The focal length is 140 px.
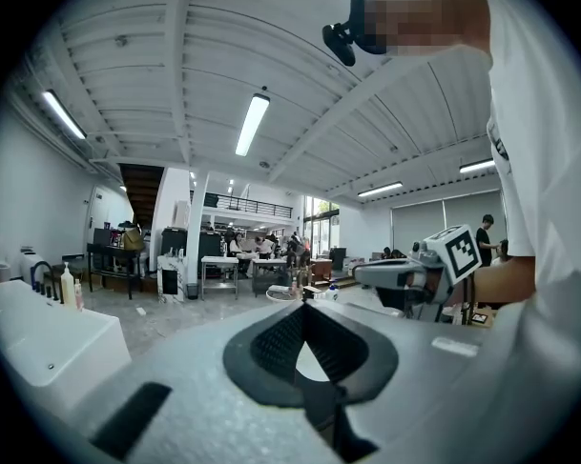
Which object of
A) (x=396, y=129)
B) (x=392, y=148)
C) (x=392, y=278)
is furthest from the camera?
(x=392, y=148)

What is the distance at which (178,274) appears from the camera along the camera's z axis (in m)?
2.118

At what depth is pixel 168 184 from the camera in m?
2.835

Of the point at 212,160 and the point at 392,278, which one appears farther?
the point at 212,160

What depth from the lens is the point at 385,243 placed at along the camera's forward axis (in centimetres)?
434.1

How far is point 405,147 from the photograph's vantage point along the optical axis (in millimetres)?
1883

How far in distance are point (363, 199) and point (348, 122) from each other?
11.833ft

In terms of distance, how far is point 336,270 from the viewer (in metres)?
5.238

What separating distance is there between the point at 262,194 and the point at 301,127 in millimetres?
3715

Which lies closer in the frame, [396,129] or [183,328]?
[183,328]

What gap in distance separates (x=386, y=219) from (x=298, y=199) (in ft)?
11.053

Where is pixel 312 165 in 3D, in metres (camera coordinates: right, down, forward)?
(0.477, -1.491, 3.008)

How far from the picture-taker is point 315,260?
3934mm

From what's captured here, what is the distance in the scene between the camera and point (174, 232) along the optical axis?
266.0cm

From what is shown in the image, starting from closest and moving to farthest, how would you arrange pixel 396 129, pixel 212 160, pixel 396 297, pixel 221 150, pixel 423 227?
pixel 396 297 < pixel 396 129 < pixel 221 150 < pixel 212 160 < pixel 423 227

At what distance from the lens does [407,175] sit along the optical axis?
109.84 inches

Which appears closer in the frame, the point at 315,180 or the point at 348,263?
the point at 315,180

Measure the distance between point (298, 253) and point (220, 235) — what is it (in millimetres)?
2099

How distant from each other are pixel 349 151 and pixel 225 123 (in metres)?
2.201

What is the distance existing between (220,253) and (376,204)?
16.880 feet

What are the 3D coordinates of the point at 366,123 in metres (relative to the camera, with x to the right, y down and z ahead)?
(1.088, -1.592, 1.635)

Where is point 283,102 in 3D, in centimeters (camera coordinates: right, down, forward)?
(-10.6, -166.4, 147.9)

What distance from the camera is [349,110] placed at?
132.8 cm
